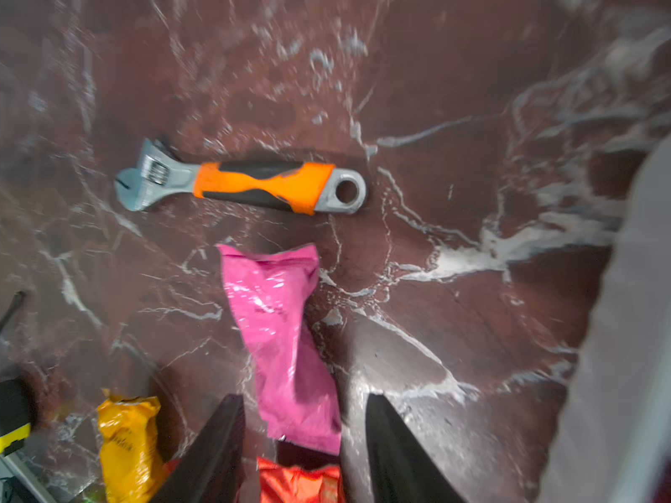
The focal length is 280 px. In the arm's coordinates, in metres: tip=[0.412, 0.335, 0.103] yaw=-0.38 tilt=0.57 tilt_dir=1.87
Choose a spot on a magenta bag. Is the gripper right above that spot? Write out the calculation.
Magenta bag: pixel (282, 330)
Spot straight below the gripper: (356, 333)
Gap right in the image ≈ -0.028 m
Gap up in the image ≈ 0.010 m
Image right, in the arm's axes = (cos(yaw), sin(yaw)) = (cos(-0.38), sin(-0.38)) = (0.929, -0.371)
Image up, in the arm's axes = (-sin(yaw), cos(yaw)) = (0.371, 0.929)
Move = gap right · image right + gap up · image up = -0.028 · (0.929, -0.371) + 0.010 · (0.371, 0.929) = (-0.022, 0.020) m
New position = tip + move = (0.412, 0.335) + (-0.022, 0.020) = (0.390, 0.355) m
Distance to move = √((-0.022)² + 0.020²) = 0.030 m
Lined up (within 0.02 m)? 0.030 ≥ 0.02, so no
